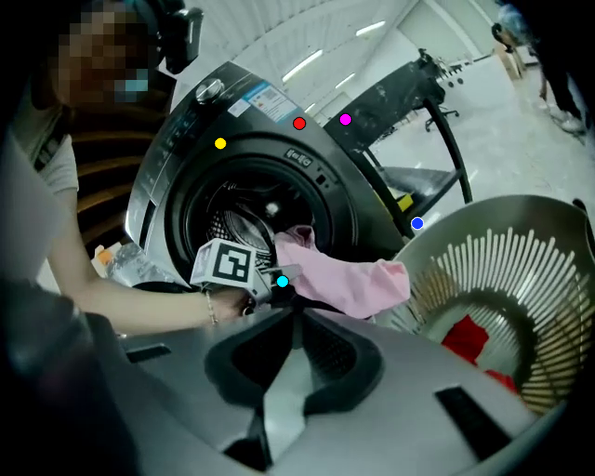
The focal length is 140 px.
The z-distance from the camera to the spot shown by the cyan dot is 26 centimeters.
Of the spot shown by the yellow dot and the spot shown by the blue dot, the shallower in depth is the spot shown by the yellow dot.
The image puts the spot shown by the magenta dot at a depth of 35 centimeters.
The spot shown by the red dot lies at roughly 24 centimeters from the camera.
